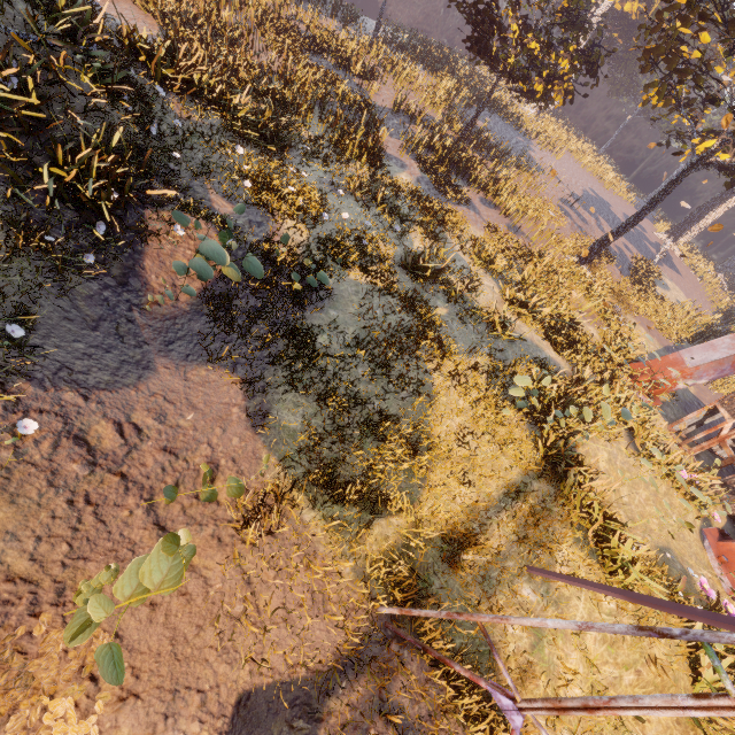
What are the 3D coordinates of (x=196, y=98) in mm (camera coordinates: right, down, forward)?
(-5326, -8410, 11477)

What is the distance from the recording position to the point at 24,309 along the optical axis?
5727 millimetres

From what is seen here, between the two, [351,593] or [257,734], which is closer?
[257,734]

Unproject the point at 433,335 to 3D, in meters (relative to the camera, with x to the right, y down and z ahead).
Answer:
(1.97, -0.94, 10.94)

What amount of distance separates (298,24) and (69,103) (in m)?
25.5

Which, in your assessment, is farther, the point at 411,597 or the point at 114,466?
the point at 411,597

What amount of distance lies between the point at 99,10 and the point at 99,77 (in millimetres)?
4145

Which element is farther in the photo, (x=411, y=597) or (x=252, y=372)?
(x=252, y=372)

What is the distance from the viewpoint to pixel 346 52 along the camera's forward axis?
78.9ft

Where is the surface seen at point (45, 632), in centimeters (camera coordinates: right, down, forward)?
(-389, 319, 443)

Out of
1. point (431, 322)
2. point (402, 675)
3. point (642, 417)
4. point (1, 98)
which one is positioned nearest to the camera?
point (402, 675)

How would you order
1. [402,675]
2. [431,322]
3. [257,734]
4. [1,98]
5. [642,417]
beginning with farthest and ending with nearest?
[642,417] > [431,322] > [1,98] > [402,675] > [257,734]

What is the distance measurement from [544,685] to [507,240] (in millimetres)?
18096

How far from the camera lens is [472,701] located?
5.55 metres

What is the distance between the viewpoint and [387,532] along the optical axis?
6.78 meters

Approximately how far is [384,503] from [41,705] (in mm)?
5394

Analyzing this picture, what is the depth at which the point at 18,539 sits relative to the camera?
4477 mm

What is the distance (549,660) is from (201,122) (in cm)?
1608

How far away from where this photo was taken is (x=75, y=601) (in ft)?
14.3

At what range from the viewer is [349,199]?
47.0 feet

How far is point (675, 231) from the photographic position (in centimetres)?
4009

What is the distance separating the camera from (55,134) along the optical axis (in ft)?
23.4

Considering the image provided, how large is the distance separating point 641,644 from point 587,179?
45.4m
